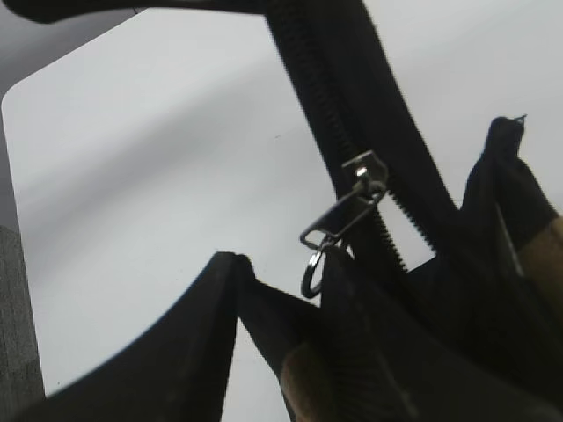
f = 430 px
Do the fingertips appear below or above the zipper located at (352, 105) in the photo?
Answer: In the photo, the fingertips are below the zipper located at (352, 105).
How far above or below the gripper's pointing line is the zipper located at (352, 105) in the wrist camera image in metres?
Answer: That's 0.050 meters up, gripper frame.
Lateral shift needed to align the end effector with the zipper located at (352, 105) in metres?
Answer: Looks like 0.018 meters right.
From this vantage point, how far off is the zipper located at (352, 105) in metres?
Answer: Roughly 0.106 meters.
